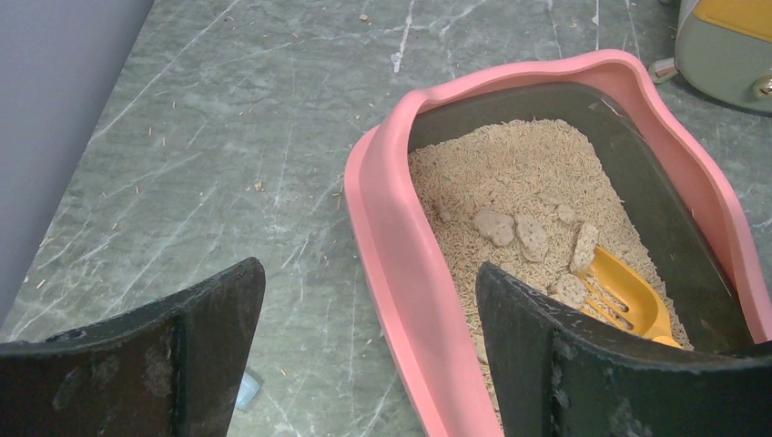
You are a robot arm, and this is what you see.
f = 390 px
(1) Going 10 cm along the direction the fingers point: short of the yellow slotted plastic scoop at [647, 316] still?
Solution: no
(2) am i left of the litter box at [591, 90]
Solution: yes
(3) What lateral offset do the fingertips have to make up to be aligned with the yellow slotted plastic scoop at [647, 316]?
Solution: 22.5 cm right
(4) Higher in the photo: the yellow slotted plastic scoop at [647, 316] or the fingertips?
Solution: the fingertips
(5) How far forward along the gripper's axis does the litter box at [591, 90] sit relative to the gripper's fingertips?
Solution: 23.6 cm
